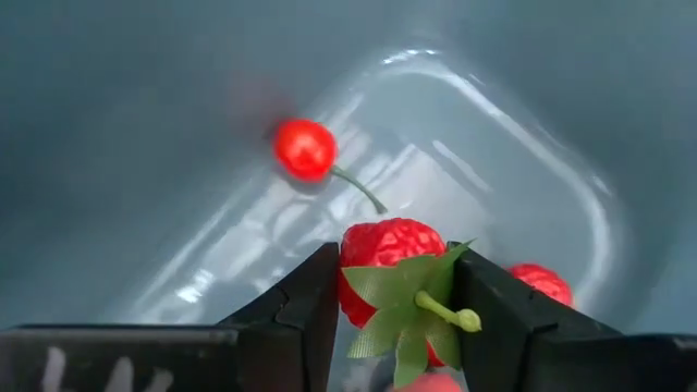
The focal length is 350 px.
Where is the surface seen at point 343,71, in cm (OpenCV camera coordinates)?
(-0.3, -5.5, 15.0)

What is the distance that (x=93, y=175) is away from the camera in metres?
0.085

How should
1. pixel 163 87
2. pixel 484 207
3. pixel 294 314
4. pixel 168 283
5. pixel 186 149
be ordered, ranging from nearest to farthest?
pixel 294 314 → pixel 163 87 → pixel 186 149 → pixel 168 283 → pixel 484 207

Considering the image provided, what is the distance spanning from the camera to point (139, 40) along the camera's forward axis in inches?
2.82

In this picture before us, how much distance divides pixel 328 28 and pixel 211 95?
4.9cm

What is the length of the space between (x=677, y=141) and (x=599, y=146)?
27 millimetres

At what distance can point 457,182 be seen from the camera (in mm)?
158

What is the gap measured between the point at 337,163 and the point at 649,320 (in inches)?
5.43

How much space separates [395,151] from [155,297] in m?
0.112

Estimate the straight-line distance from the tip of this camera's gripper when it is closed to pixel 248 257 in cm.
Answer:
5.9

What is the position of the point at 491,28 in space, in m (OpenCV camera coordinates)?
(0.060, -0.073, 0.149)

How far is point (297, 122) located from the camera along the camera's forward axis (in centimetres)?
13.3

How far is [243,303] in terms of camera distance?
0.448 ft

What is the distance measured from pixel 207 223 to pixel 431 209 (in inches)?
3.65

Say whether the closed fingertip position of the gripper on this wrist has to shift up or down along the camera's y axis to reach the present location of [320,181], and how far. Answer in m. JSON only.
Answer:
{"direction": "up", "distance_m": 0.027}

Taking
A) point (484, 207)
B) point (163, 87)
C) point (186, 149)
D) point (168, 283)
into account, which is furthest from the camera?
point (484, 207)

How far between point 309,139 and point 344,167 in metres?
0.025

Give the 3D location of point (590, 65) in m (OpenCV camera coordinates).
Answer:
(0.092, -0.051, 0.134)

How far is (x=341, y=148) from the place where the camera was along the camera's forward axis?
152mm

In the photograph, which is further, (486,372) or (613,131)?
(613,131)

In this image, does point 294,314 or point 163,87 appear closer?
point 294,314

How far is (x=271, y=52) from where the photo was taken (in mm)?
109

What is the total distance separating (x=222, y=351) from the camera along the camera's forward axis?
0.035 meters

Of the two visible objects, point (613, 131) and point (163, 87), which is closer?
point (163, 87)

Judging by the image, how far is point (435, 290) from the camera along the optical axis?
0.088 m

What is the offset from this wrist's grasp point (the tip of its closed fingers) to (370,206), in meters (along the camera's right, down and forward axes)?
(-0.002, -0.016, 0.041)

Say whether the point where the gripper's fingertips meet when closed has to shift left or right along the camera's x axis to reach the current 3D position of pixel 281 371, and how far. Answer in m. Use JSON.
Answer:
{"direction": "left", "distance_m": 0.020}
